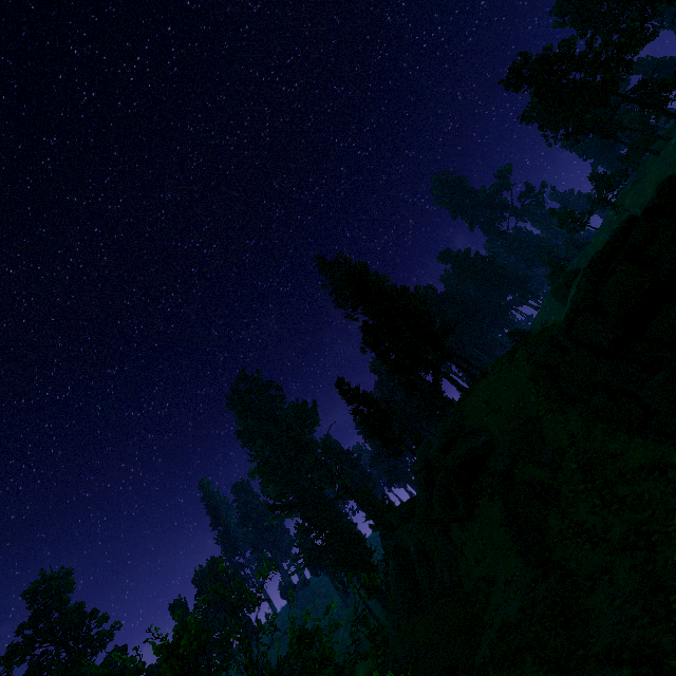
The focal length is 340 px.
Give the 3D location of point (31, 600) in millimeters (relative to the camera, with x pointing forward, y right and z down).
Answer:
(68875, -62526, 53486)

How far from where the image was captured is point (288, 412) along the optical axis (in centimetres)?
7100

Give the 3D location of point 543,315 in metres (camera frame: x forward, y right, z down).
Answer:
(73.69, 44.79, -4.95)

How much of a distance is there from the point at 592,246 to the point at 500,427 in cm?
6042

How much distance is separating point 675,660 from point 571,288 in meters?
60.7

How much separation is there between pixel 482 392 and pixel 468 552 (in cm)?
1051

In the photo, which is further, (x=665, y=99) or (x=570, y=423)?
(x=665, y=99)

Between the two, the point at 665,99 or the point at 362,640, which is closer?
the point at 665,99

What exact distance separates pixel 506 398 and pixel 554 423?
325 cm

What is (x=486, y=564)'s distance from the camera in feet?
62.6

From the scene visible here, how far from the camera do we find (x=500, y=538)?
1792 cm

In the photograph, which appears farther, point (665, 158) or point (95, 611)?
point (95, 611)

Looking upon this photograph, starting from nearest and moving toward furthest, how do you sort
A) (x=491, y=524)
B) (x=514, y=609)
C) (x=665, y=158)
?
(x=514, y=609) < (x=491, y=524) < (x=665, y=158)

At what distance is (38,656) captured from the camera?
6325cm

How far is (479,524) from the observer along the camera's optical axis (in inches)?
784

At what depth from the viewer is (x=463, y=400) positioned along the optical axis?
81.3 ft

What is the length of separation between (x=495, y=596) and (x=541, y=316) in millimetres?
70895

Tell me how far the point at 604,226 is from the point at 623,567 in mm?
67642

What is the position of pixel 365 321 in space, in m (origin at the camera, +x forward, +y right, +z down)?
(43.94, 3.64, -2.13)

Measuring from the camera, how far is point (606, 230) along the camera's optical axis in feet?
190

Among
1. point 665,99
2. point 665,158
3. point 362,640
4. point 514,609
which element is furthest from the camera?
point 362,640

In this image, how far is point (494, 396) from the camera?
2033 centimetres

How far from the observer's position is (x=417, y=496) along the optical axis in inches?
1398
